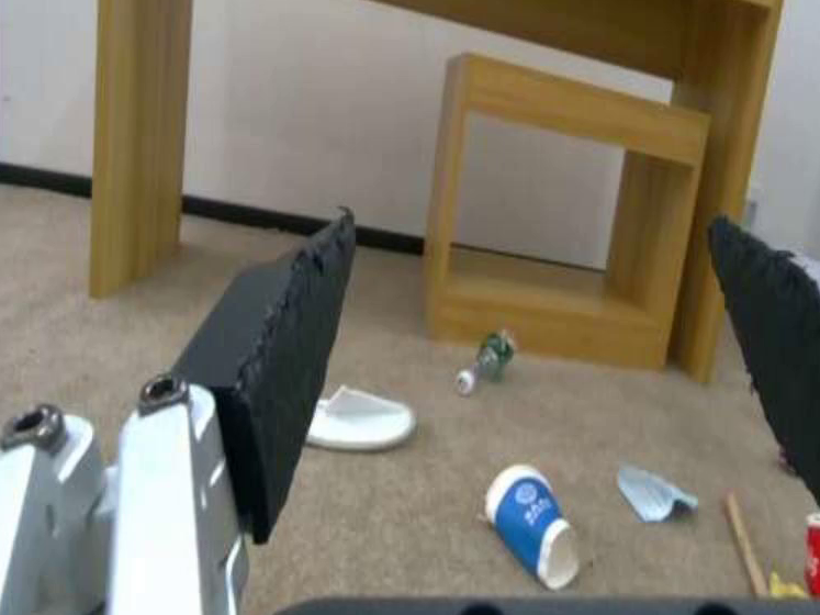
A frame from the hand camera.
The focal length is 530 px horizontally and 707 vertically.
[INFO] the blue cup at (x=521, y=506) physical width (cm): 7.6
